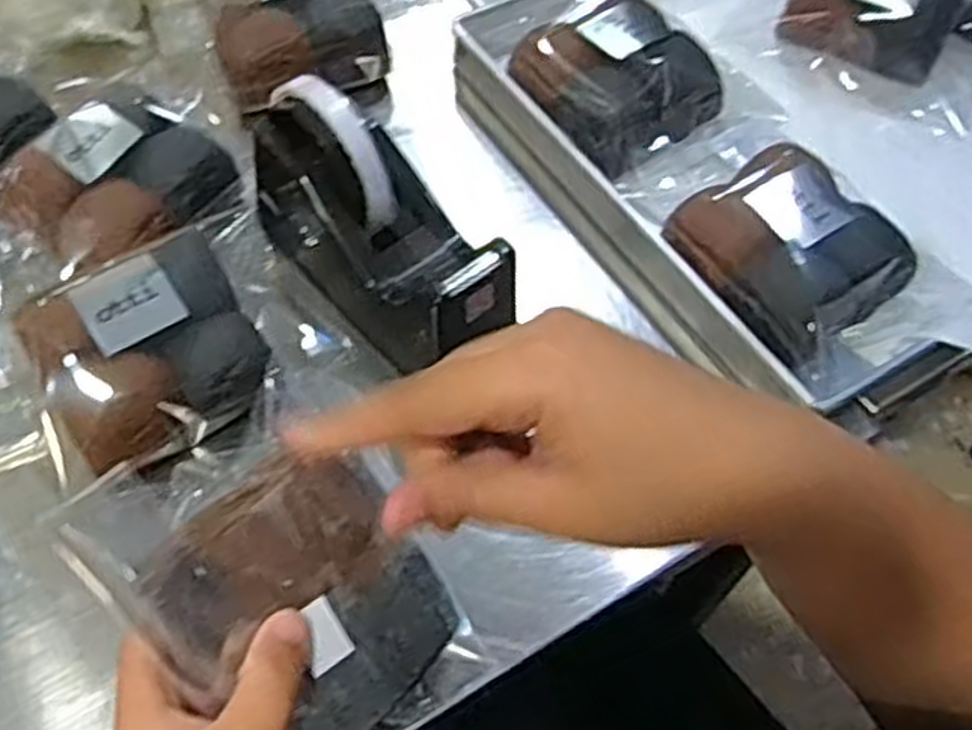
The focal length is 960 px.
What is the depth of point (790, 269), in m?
0.474
